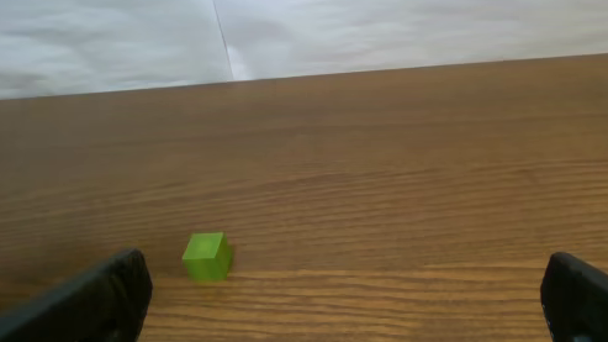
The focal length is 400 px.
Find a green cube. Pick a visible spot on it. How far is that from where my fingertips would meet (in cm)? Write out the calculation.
Where the fingertips would meet: pixel (347, 268), depth ~ 9.8 cm
Green cube: pixel (207, 256), depth ~ 30.4 cm
Forward = object depth - fingertip depth = 30.4 - 9.8 = 20.6 cm
Right of the fingertips ~ -10.5 cm
Down from the fingertips ~ 5.2 cm
Distance = sqrt(forward**2 + right**2 + down**2) = sqrt(20.6**2 + (-10.5)**2 + 5.2**2) = 23.7 cm
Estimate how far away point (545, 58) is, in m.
0.604
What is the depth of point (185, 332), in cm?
27.9
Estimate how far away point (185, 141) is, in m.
0.509
